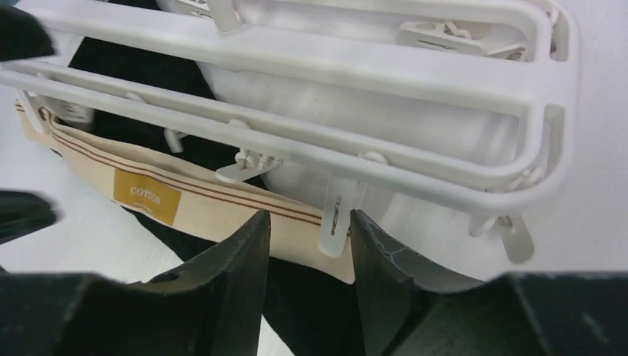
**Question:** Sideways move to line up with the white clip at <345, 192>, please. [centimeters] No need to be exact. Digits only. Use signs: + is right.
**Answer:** 2

